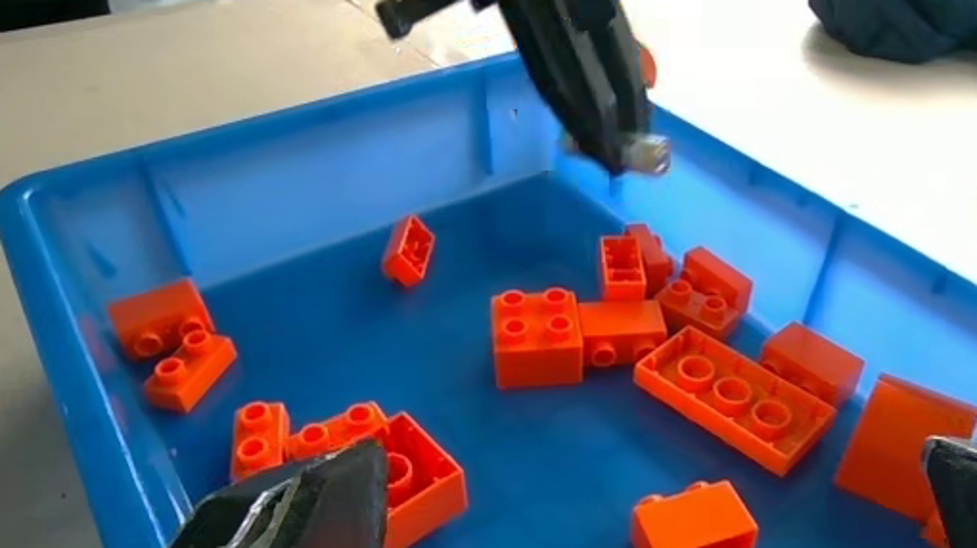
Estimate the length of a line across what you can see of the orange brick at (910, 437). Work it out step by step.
True size ≈ 3.8 cm
Edges: (880, 505), (931, 391)
Apparent size = √((931 - 880)² + (505 - 391)²) = 125 px
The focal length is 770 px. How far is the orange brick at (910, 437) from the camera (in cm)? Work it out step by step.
Depth = focal length · true size / apparent size = 770 · 3.8 / 125 = 23.4 cm
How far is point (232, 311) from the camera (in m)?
0.287
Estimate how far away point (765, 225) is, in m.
0.270
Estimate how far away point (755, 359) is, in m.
0.276
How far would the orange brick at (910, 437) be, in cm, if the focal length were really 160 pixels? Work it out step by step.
Depth = focal length · true size / apparent size = 160 · 3.8 / 125 = 4.9 cm
